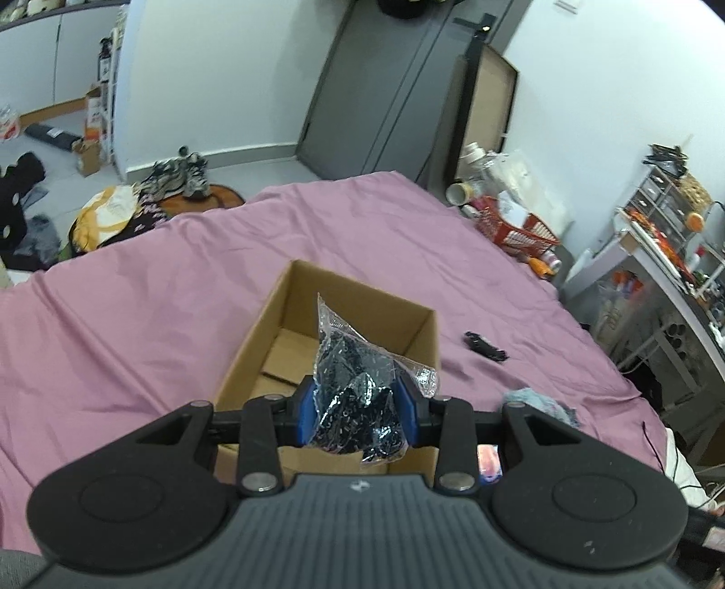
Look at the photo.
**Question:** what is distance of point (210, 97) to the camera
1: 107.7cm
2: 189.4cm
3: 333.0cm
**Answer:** 1

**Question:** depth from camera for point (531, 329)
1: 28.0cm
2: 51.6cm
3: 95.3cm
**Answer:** 2

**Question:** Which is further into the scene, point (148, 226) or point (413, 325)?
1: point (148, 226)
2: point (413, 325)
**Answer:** 1

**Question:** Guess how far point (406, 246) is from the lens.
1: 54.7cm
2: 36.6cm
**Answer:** 1

